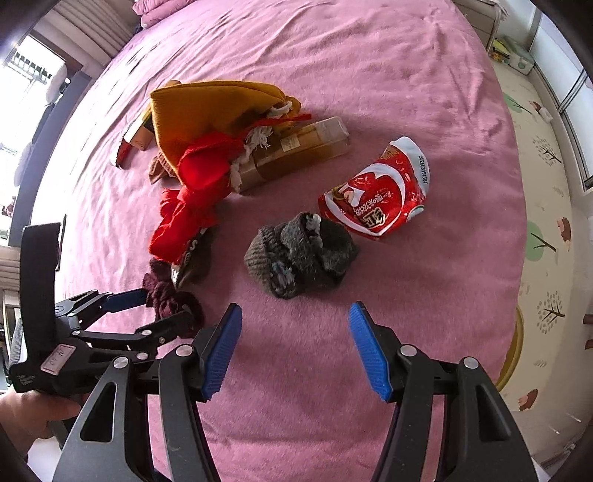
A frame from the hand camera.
<question>For the log: distance between the grey socks seen at [300, 256] and the spot at [454, 157] (inches)?</question>
<answer>7.1 inches</answer>
<question>For the log: distance between the spot at [432, 296] and the spot at [306, 101] (inches)?</question>
<answer>9.1 inches</answer>
<question>For the log: distance between the spot at [426, 214] and the spot at [280, 379] (inches)?</question>
<answer>7.4 inches</answer>
<question>For the log: distance between the spot at [383, 335] and the spot at [200, 185] (inches)?</question>
<answer>6.3 inches</answer>
<question>Would you say the grey socks seen at [300, 256] lies more than 9.8 inches from where the camera is? (Y/N)</question>
<answer>N</answer>
<question>Which is farther away in this picture, the spot at [200, 185] or the spot at [306, 101]?</question>
<answer>the spot at [306, 101]</answer>
